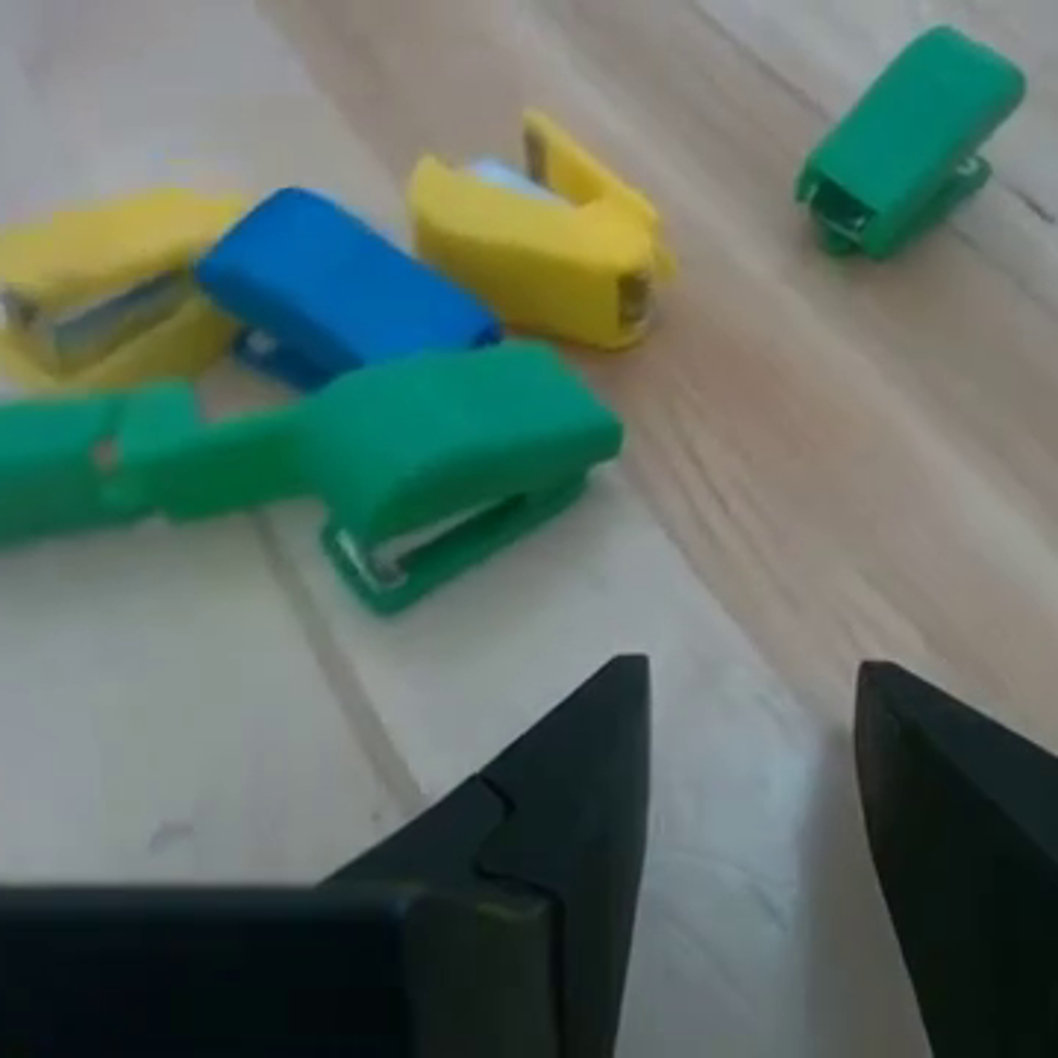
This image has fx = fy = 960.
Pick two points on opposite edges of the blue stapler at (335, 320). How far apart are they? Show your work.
Physical size ≈ 2.5 cm
Opposite edges: (292, 384), (390, 241)
Size in the image = sqrt((390 - 292)^2 + (384 - 241)^2) = 173 px
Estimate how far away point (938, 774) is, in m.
0.080
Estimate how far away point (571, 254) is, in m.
0.134
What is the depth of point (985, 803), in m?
0.071
